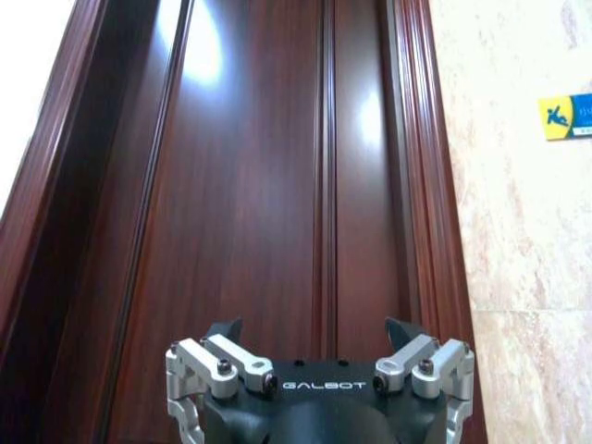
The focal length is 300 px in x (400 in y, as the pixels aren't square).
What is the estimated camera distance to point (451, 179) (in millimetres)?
432

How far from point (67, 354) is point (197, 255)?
11.30 inches

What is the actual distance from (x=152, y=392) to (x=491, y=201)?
60.6cm

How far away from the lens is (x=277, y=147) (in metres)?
0.644

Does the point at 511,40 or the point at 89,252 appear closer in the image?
the point at 511,40

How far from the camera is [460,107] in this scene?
1.600 feet

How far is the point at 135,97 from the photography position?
75.9 cm

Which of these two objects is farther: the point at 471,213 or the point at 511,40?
the point at 511,40

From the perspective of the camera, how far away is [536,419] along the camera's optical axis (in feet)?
1.141

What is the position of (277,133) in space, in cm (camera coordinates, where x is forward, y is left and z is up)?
(65.4, 4.5, 15.2)

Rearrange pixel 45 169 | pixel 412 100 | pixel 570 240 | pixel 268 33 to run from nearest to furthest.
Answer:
pixel 570 240 < pixel 412 100 < pixel 45 169 < pixel 268 33

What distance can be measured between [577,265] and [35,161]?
0.914 meters

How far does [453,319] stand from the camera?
0.376m

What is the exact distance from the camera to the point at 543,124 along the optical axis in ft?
1.491

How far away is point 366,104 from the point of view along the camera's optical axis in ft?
2.066

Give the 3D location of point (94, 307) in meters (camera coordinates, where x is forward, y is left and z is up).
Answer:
(0.607, 0.412, -0.123)

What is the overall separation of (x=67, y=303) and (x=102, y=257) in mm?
89

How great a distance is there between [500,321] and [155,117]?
29.68 inches

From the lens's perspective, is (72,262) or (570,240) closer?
(570,240)

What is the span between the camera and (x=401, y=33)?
53.9 centimetres

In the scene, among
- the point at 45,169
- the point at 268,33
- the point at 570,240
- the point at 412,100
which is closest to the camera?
the point at 570,240

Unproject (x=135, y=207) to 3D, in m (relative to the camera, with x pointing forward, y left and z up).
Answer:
(0.662, 0.359, 0.032)

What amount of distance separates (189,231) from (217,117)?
0.214 meters
